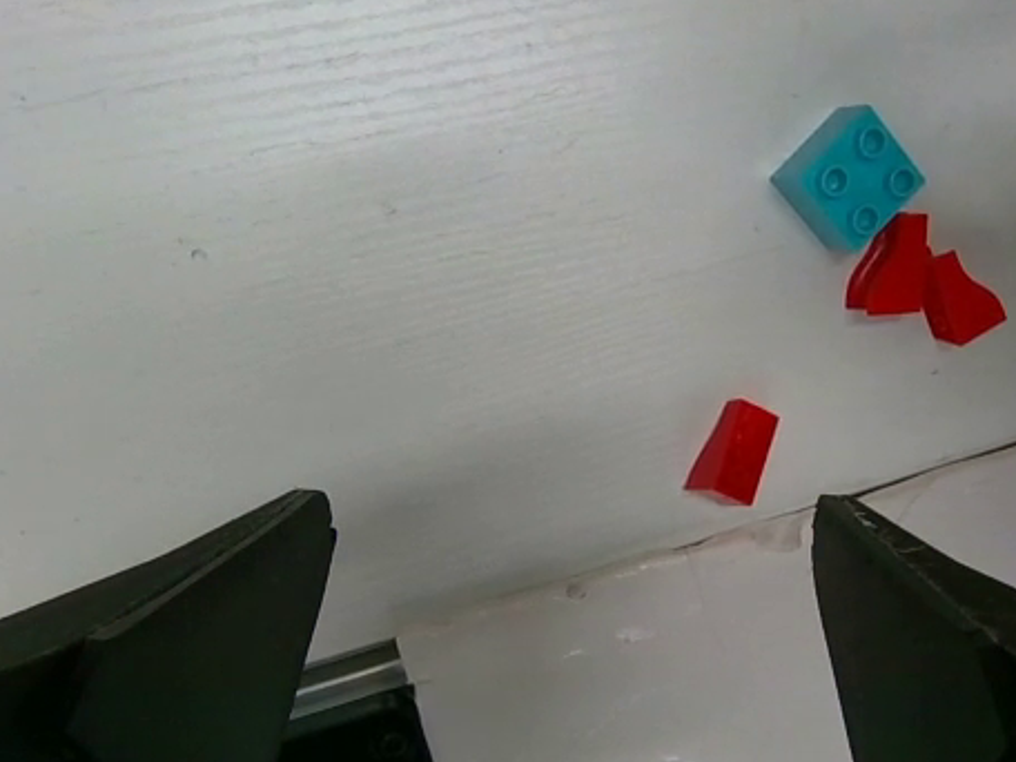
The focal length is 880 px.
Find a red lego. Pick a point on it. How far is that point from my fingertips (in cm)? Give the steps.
Where the fingertips would meet: at (566, 512), depth ≈ 14.9 cm
Red lego: at (727, 473), depth ≈ 28.3 cm
Forward = object depth - fingertip depth = 28.3 - 14.9 = 13.4 cm
Right of the fingertips ≈ 4.7 cm
Down from the fingertips ≈ 0.2 cm
Total distance = √(forward² + right² + down²) = √(13.4² + 4.7² + 0.2²) = 14.2 cm
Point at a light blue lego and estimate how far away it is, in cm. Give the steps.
Position in the image: (850, 177)
Opposite edges: (806, 221), (891, 136)
Apparent span = √((891 - 806)² + (221 - 136)²) = 120 px
True span ≈ 3.4 cm
Distance from the camera = focal length · true span / apparent span = 880 · 3.4 / 120 = 24.9 cm
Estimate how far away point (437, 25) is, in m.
0.242
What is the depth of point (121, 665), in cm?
8.7
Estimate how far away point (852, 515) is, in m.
0.131
